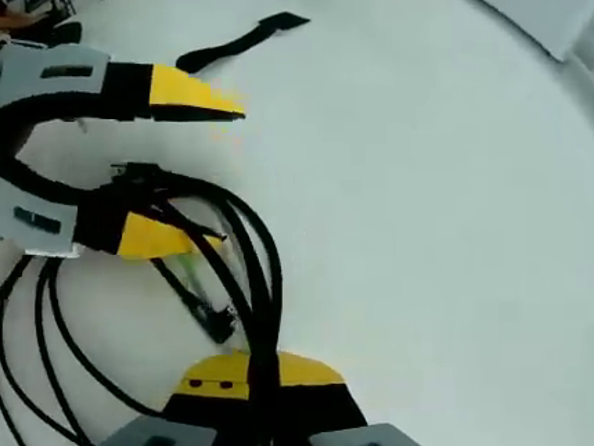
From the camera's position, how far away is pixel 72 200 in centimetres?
9.1

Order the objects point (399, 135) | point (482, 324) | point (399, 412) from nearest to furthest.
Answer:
1. point (399, 412)
2. point (482, 324)
3. point (399, 135)

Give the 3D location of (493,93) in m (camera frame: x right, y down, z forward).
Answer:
(0.199, -0.124, 0.222)

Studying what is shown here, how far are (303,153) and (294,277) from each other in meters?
0.073

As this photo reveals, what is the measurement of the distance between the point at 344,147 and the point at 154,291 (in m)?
0.133

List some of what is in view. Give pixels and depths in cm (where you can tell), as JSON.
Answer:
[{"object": "white desktop", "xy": [477, 183], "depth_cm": 17.2}, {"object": "black data cable", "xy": [256, 280]}, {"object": "black Velcro strap", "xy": [244, 40], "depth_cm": 21.0}]

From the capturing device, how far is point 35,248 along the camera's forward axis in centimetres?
8.2

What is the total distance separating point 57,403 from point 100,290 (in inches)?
2.92

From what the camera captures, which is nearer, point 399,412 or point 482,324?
point 399,412

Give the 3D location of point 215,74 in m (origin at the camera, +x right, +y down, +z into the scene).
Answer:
(-0.060, -0.111, 0.193)

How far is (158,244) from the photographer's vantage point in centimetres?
11.5

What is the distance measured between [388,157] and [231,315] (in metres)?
0.127

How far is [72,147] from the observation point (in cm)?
15.8

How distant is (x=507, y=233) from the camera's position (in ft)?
0.521

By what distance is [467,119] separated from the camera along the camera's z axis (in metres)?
0.198

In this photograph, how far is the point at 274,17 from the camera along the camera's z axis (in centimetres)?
23.1

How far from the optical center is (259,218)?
0.146 m

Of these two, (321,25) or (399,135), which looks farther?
(321,25)
